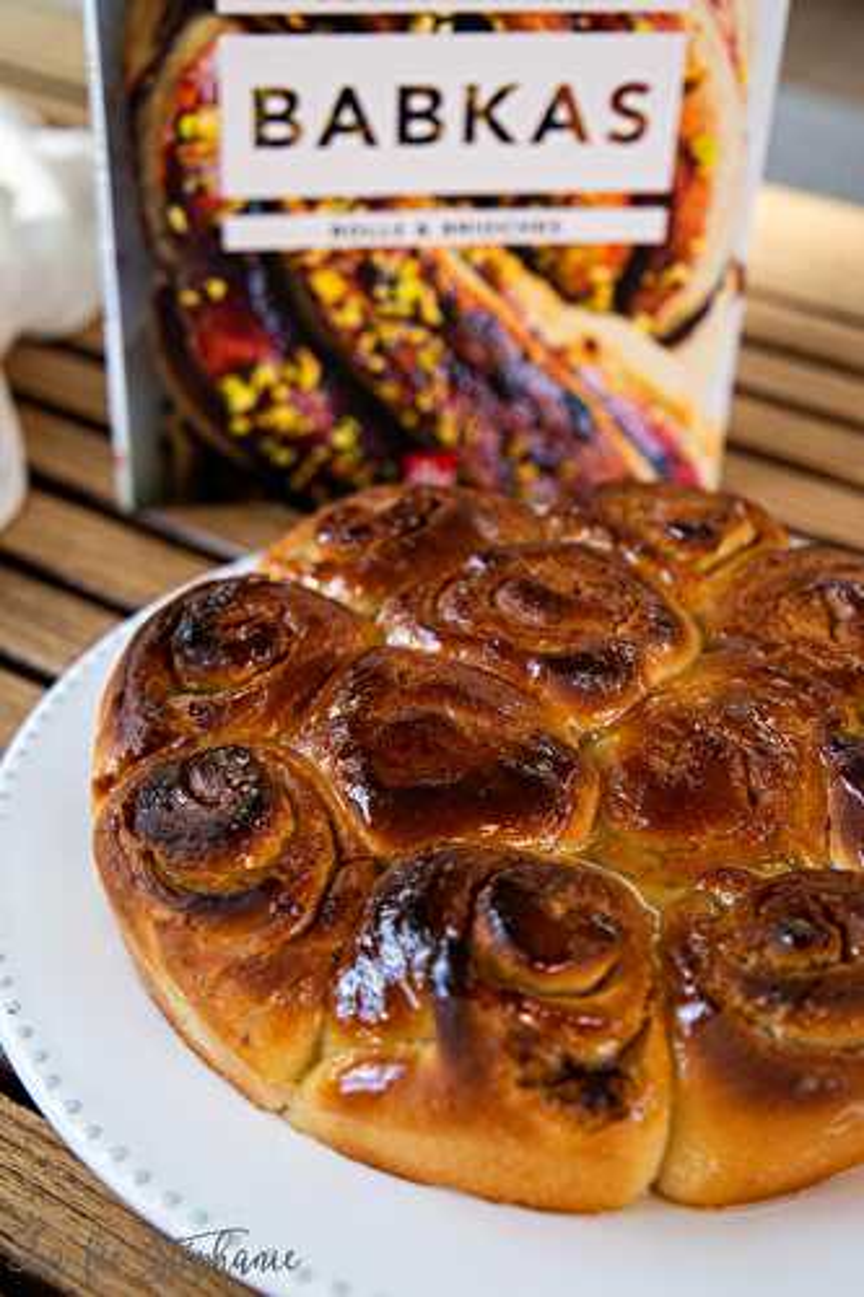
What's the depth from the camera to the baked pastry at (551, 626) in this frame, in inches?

Approx. 26 in.

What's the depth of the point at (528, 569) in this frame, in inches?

Approx. 27 in.

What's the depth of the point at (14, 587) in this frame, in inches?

Approx. 33 in.

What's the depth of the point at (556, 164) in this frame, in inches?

Approx. 32 in.

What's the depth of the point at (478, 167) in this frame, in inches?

Approx. 31 in.

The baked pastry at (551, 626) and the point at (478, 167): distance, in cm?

Approx. 19 cm.

